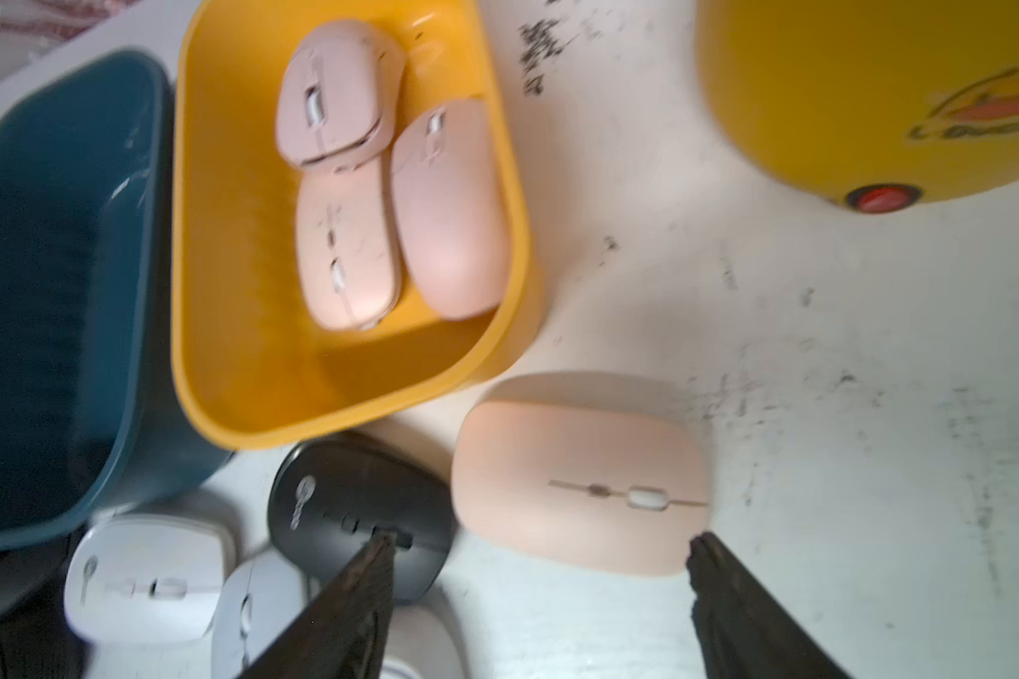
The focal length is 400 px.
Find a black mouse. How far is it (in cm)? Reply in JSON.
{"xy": [349, 489], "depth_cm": 18.6}
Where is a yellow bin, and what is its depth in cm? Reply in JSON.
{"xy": [337, 370], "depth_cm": 22.3}
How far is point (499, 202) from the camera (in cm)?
17.9
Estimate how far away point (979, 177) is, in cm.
13.4
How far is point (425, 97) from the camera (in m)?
0.247
